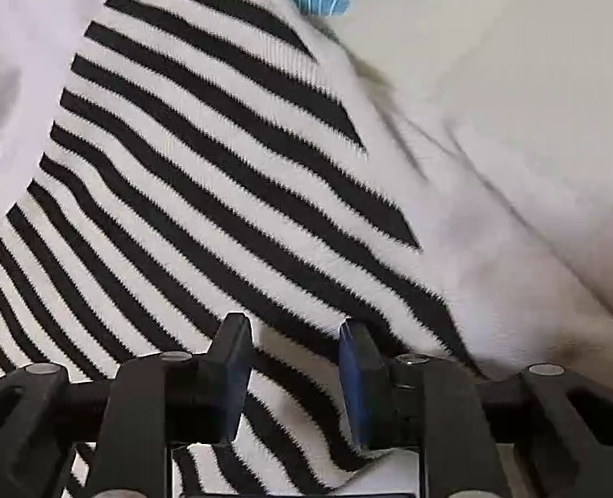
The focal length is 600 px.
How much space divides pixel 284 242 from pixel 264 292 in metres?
0.016

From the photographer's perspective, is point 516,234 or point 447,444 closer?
point 447,444

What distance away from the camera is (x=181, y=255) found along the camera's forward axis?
19.7cm

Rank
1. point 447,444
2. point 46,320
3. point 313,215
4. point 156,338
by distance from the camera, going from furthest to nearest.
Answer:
1. point 46,320
2. point 156,338
3. point 313,215
4. point 447,444

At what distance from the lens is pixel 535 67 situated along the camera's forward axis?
17.4cm

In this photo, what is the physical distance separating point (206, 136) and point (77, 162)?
2.92 inches

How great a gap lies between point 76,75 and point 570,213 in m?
0.197

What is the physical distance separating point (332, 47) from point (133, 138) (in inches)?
3.33

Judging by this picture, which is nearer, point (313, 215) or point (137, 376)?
point (137, 376)

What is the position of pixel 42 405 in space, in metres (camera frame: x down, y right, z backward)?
(0.023, -0.038, -0.079)

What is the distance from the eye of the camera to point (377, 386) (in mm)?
98

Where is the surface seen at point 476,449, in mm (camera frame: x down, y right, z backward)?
(26, 21, -72)

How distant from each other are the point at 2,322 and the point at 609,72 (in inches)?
10.02

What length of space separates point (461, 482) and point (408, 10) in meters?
0.173

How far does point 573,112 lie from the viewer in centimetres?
16.6

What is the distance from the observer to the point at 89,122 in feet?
0.758

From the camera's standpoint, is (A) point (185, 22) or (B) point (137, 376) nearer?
(B) point (137, 376)

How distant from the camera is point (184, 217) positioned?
0.646 feet

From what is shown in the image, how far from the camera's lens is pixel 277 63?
0.589 ft

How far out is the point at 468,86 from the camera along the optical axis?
0.600 ft

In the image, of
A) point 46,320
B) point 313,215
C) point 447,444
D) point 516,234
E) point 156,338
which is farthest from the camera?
point 46,320

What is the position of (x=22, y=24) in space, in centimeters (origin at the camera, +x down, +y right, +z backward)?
(-11.2, -14.6, -27.0)

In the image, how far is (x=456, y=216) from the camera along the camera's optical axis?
0.146 metres
